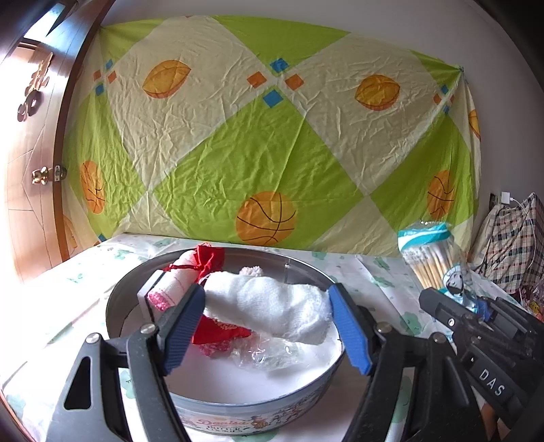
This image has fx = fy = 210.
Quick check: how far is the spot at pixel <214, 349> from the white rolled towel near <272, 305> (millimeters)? 124
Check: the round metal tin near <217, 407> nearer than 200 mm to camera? Yes
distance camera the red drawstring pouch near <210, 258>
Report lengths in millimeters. 236
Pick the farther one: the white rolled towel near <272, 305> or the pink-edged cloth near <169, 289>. pink-edged cloth
